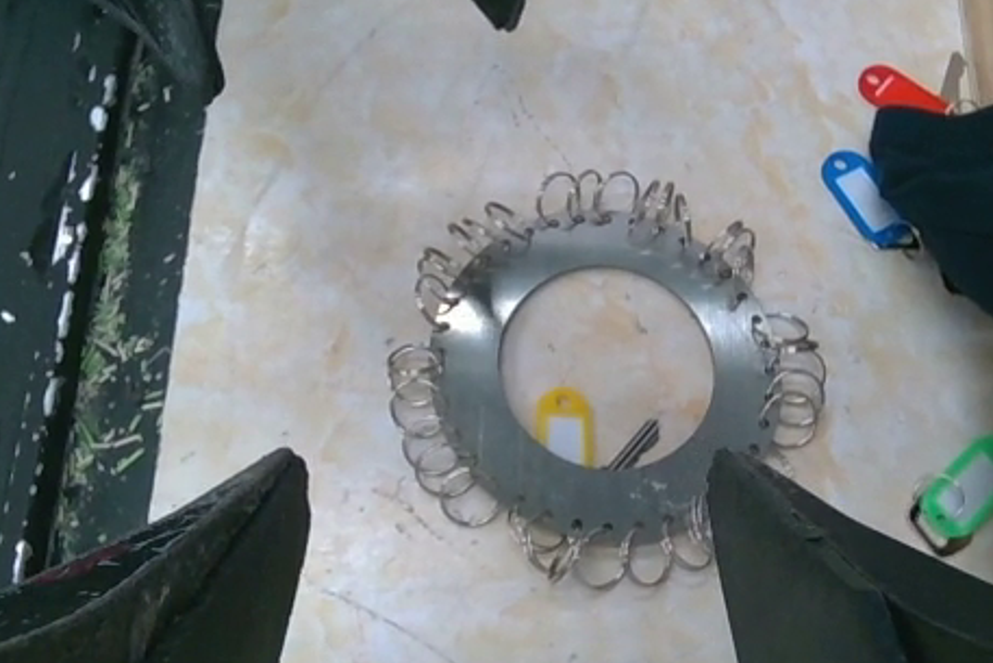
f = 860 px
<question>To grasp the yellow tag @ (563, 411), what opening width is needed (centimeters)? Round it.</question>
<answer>2 cm.</answer>
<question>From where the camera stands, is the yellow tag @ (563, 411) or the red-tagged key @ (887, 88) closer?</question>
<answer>The yellow tag.</answer>
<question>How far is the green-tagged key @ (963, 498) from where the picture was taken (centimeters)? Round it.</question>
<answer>33 cm.</answer>
